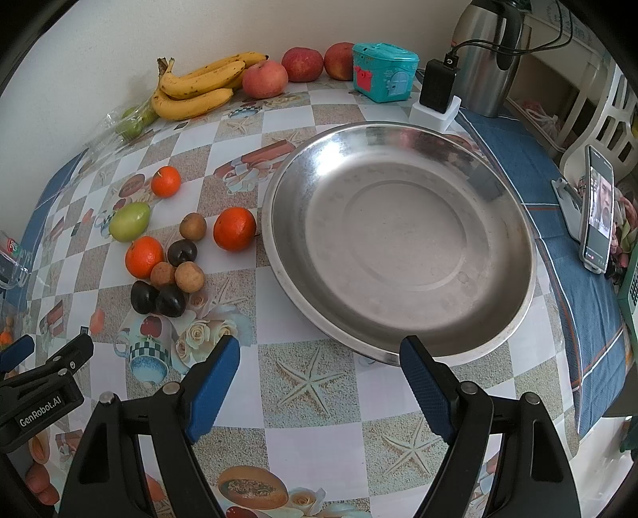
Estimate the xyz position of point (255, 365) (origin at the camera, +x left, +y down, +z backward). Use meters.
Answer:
(0.044, 0.065, -0.162)

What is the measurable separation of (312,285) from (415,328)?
0.082 m

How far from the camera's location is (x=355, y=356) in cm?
16.1

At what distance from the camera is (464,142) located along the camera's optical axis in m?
0.252

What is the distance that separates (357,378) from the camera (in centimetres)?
15.5

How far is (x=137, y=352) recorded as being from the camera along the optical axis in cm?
16.4

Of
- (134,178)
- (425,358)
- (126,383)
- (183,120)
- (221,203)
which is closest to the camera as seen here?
(425,358)

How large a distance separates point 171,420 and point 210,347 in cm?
12.0

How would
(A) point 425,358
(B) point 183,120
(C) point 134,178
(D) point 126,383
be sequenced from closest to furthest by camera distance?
(A) point 425,358 < (D) point 126,383 < (C) point 134,178 < (B) point 183,120

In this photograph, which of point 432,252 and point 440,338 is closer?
point 440,338

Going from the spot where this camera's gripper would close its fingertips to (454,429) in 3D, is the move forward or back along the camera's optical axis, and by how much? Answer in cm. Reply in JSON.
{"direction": "back", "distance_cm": 7.4}

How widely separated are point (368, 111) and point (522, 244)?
0.841 ft

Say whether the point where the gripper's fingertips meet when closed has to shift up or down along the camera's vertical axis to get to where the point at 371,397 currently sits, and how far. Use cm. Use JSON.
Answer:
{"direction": "down", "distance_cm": 4.8}

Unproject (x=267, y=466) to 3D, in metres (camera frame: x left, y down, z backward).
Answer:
(0.035, 0.135, -0.130)

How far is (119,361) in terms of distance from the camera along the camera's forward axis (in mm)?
161

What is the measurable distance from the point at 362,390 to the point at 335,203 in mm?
156

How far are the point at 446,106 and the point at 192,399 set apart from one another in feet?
1.174

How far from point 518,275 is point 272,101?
38.6 centimetres

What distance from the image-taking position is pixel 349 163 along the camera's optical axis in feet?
0.747

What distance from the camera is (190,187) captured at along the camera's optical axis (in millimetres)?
238

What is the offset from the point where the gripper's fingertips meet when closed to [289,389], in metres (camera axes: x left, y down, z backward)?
(0.021, 0.043, -0.025)

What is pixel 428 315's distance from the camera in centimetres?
16.8

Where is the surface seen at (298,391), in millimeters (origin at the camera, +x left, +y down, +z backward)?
(13, 80, -154)

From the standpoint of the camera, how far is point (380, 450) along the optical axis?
133mm

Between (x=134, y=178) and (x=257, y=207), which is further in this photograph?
(x=134, y=178)

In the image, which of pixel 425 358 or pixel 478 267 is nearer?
pixel 425 358

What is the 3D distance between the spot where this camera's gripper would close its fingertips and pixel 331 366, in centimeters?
4.1
